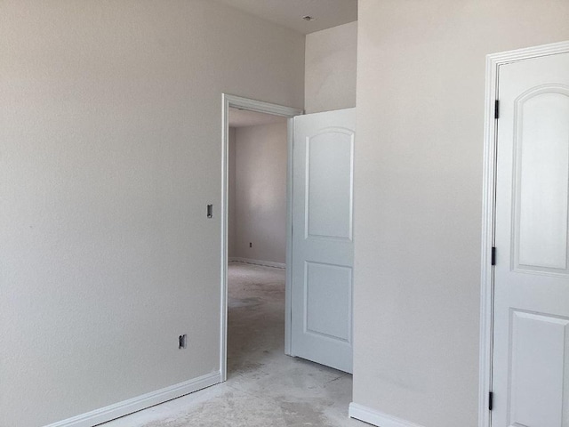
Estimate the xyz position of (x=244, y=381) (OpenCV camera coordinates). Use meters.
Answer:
(-0.30, 1.25, 3.75)

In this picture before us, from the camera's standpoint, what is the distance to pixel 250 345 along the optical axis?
4645 millimetres

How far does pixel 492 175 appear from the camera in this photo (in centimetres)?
257

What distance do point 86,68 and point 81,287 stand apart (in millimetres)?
1279

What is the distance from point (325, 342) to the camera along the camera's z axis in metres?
4.06

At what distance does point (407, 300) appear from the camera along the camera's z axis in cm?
291

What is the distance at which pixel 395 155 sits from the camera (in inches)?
117

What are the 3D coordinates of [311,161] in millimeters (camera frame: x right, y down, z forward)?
(222, -425, 4113)

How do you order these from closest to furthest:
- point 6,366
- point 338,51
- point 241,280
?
1. point 6,366
2. point 338,51
3. point 241,280

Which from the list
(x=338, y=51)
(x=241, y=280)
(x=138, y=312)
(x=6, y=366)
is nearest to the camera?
(x=6, y=366)

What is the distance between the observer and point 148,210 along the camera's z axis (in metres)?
3.27

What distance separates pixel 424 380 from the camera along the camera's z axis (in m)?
2.83

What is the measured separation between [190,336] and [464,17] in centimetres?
264

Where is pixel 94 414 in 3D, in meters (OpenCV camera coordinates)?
(-1.13, 1.20, 3.01)

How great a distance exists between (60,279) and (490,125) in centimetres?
247

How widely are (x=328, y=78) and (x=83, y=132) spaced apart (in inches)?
83.0

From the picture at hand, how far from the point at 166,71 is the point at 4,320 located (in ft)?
5.89

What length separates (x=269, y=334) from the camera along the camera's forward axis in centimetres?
505

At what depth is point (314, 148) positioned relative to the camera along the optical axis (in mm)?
4086

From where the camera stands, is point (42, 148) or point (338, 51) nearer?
point (42, 148)

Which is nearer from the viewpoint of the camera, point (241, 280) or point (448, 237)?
point (448, 237)

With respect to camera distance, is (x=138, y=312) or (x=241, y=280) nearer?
(x=138, y=312)

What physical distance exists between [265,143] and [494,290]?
7759 mm
